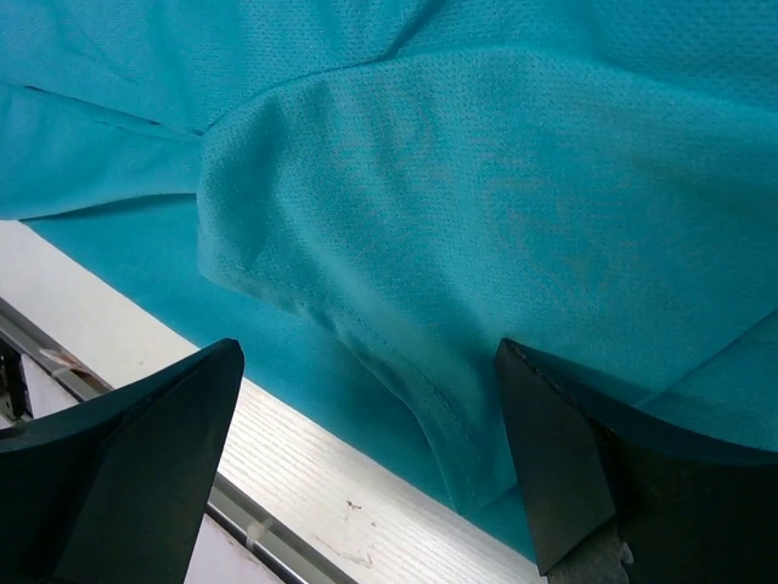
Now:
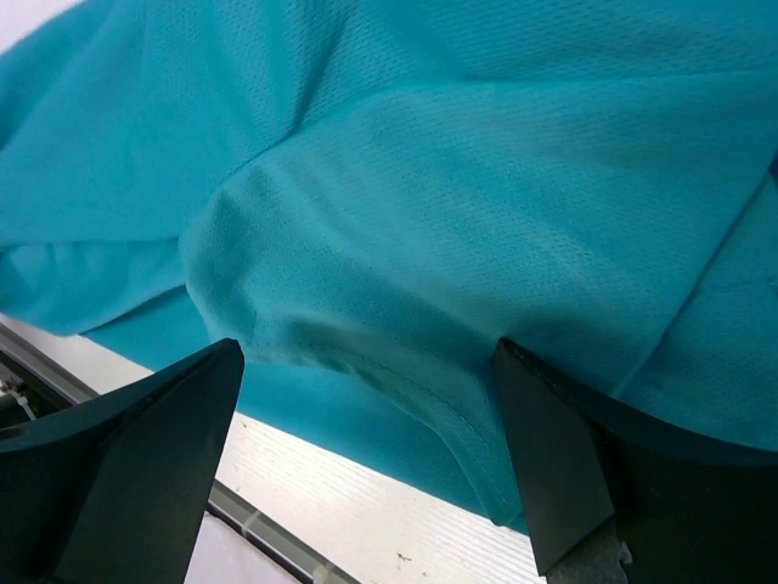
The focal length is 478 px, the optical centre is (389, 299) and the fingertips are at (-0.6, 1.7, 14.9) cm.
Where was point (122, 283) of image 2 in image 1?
[97, 170]
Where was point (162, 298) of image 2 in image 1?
[139, 201]
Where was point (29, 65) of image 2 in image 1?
out of view
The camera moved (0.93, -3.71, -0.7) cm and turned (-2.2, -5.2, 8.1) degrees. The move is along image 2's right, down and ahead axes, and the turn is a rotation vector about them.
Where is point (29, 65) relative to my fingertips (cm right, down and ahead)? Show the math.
Same point in image 1: out of view, so can't triangulate
Estimated depth ≈ 23.3 cm
Right of the camera ≈ -17.8 cm
Down from the camera ≈ -11.6 cm
From the fingertips = (right, down, depth) - fingertips = (-17.8, -11.6, 23.3) - (-0.6, 1.7, 14.9) = (-17.2, -13.3, 8.4) cm
Between the fingers? no
